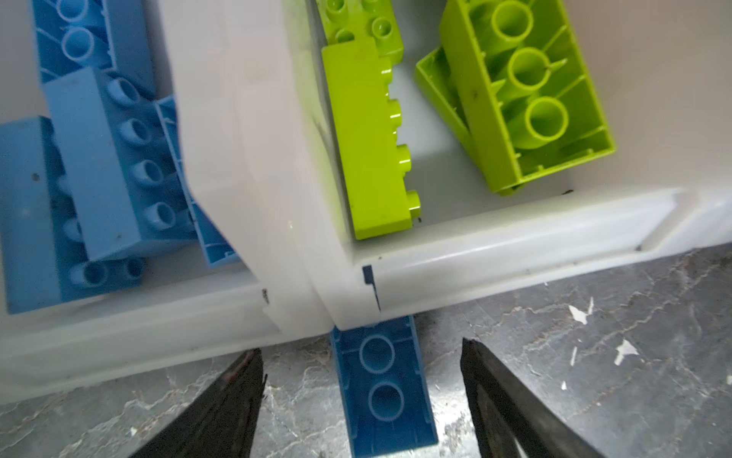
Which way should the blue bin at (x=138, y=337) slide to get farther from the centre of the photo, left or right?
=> left
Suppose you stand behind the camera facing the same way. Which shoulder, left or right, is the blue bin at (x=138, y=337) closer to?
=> left
